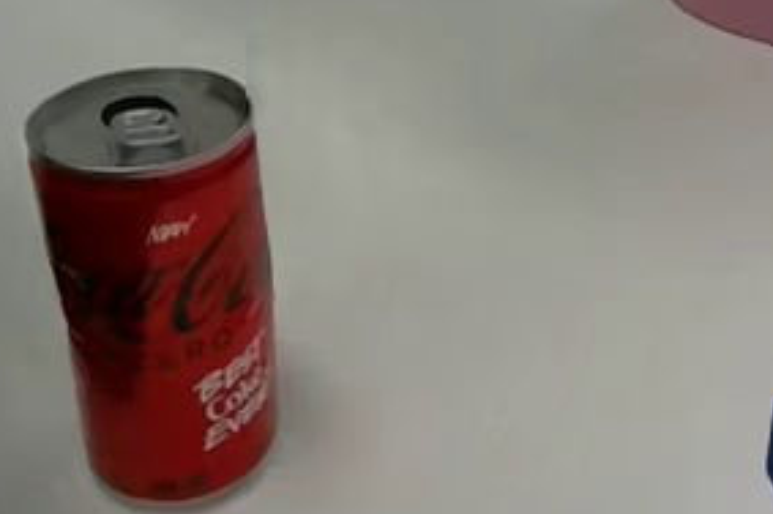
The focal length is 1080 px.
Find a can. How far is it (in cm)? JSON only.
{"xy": [157, 293], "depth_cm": 24.1}
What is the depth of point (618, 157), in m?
0.434
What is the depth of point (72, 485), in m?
0.283
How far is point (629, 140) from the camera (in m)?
0.446
